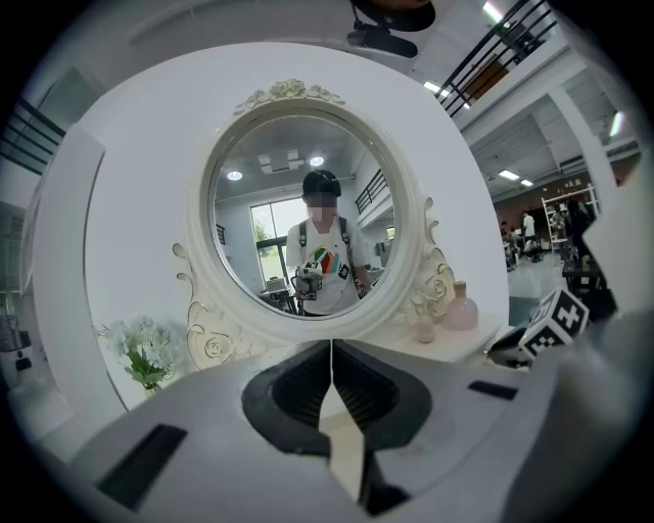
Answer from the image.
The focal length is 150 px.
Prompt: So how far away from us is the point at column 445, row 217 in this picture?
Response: 37.2 centimetres.

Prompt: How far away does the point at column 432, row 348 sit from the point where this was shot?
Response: 25.2 centimetres.

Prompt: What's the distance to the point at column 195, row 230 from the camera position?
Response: 25.0 centimetres.

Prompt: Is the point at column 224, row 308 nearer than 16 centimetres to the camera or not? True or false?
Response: False.

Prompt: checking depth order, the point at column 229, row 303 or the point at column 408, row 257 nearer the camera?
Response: The point at column 229, row 303.

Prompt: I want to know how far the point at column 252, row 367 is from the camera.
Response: 6.1 centimetres.

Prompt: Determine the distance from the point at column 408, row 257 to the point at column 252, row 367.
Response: 34.0 centimetres.

